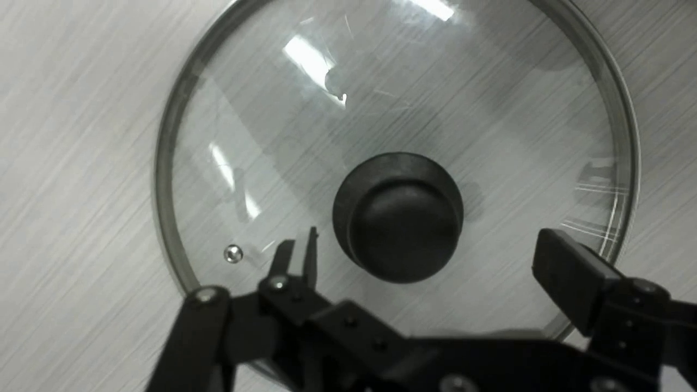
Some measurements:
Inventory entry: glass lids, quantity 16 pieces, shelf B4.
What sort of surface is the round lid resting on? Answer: A light grey, brushed-looking surface
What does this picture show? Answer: A round glass lid with a black knob lies on a brushed grey surface, with black gripper fingers at the bottom edge.
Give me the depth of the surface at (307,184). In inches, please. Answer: 8.6 inches
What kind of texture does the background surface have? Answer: Fine diagonal streaks
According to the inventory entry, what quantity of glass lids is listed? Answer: 16 pieces
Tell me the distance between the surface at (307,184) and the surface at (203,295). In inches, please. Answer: 4.7 inches
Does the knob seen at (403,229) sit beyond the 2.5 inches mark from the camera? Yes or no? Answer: yes
